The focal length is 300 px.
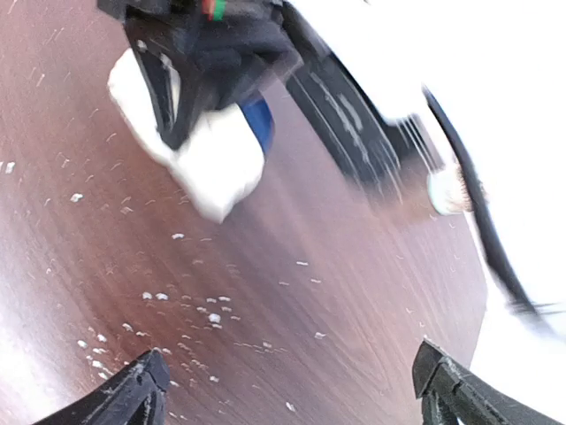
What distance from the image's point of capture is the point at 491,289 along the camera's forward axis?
608 millimetres

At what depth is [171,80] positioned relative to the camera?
0.447 ft

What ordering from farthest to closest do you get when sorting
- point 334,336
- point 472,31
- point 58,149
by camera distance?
1. point 472,31
2. point 334,336
3. point 58,149

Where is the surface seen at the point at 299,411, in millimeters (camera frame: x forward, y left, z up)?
(217, -10, -171)

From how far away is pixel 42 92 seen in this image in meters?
0.146

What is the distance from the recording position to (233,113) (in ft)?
0.513

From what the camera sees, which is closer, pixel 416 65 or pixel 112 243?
pixel 112 243

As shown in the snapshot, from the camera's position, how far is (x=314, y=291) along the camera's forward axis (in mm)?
257

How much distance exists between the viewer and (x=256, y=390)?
0.200 metres

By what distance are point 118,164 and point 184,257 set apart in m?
0.077

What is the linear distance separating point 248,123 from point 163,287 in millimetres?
116

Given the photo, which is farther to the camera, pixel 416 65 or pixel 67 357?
pixel 416 65

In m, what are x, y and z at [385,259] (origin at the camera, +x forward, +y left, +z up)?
(0.334, -0.114, -0.057)

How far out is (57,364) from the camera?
123mm

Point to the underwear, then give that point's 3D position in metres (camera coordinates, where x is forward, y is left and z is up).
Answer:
(212,168), at (0.154, 0.039, 0.022)

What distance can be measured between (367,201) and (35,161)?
31.9 centimetres

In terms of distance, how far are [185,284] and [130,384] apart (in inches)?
4.80

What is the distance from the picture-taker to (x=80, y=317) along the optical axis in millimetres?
141
